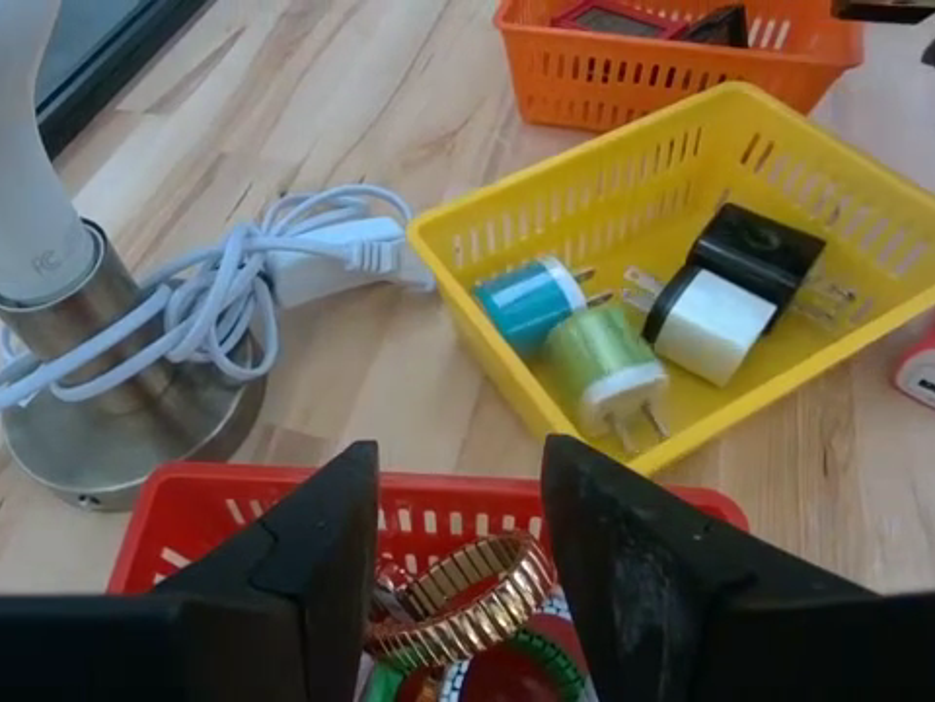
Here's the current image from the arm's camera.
Input: How should the jaws travel relative to themselves to get to the yellow tray at [873, 176]?
Output: 147 mm to the right; 41 mm up; 124 mm forward.
Input: Exercise: find the lateral displacement from the fingertips to the red tray at [425, 525].
Output: 6 mm to the left.
Input: Is the gripper more to the left than the orange tray at [637, 71] is? Write 1 for yes and 0 for no.
Output: 1
Input: From the camera, how far is the red tray at [425, 525]?
Output: 171 mm.
Input: Should you shift left or right to be lined up with the white lamp?
Output: Left.
